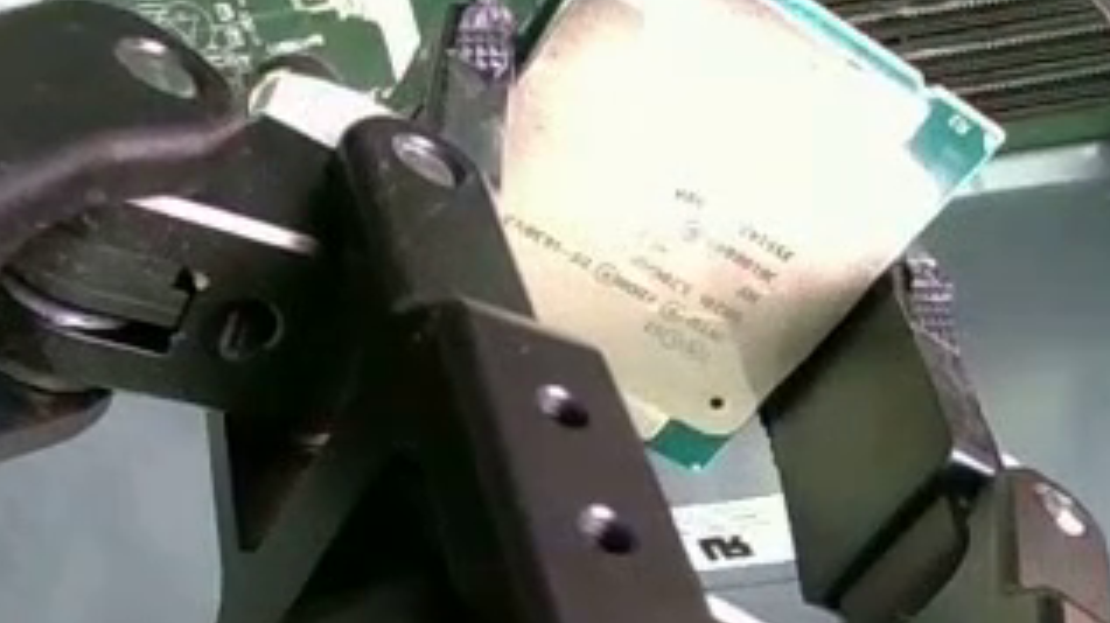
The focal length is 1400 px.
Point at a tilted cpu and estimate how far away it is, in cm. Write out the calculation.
Location: (712, 187)
Edge pixels: (532, 21), (848, 309)
Size in pixels = √((848 − 532)² + (309 − 21)²) = 428 px
Real size ≈ 4.6 cm
Depth = focal length × real size / size in pixels = 1400 × 4.6 / 428 = 15.0 cm
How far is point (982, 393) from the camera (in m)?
0.266
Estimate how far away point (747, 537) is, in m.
0.246
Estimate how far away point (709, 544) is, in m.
0.247
